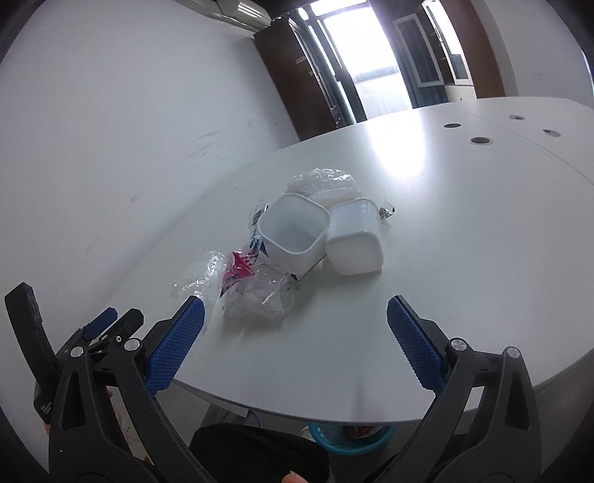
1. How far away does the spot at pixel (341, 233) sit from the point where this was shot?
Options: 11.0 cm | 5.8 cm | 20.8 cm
20.8 cm
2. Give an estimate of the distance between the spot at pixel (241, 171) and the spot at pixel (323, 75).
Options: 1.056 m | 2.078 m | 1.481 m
2.078 m
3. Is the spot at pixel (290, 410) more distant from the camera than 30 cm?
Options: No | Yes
No
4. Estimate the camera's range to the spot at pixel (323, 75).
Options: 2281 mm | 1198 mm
2281 mm
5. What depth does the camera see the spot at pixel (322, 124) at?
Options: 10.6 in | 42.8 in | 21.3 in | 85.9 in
85.9 in
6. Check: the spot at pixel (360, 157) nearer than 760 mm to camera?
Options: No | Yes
Yes
